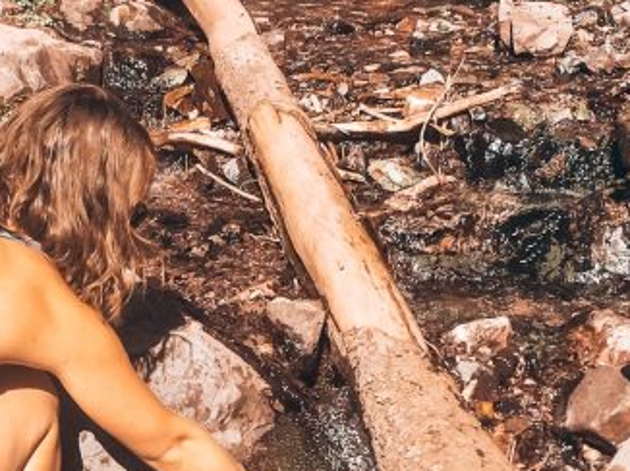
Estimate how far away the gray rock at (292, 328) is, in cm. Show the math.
Opposite edges: (265, 315), (325, 315)
True size ≈ 26.6 cm
Size in pixels = 325 − 265 = 60 px
Focal length ≈ 1040 px
Distance from the camera = focal length × true size ÷ size in pixels = 1040 × 26.6 ÷ 60 = 461.1 cm
